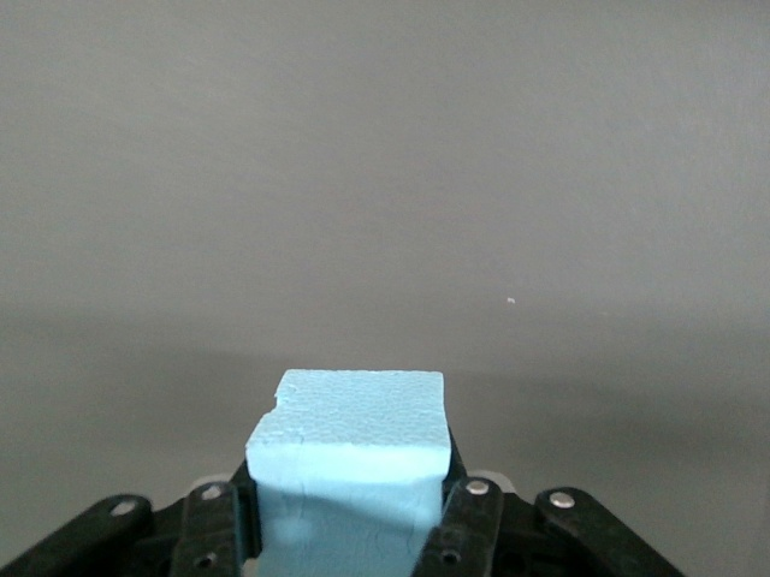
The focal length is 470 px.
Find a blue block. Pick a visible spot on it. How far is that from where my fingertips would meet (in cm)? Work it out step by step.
Where the fingertips would meet: pixel (359, 469), depth ≈ 16.4 cm
Blue block: pixel (351, 450), depth ≈ 11.8 cm
Ahead = object depth - fingertip depth = 11.8 - 16.4 = -4.6 cm
Right of the fingertips ≈ 0.1 cm
Down from the fingertips ≈ -2.2 cm
Total distance = sqrt(ahead^2 + right^2 + down^2) = sqrt((-4.6)^2 + 0.1^2 + (-2.2)^2) = 5.1 cm
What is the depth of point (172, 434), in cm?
37.9
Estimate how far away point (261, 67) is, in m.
0.333
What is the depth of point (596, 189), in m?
0.345
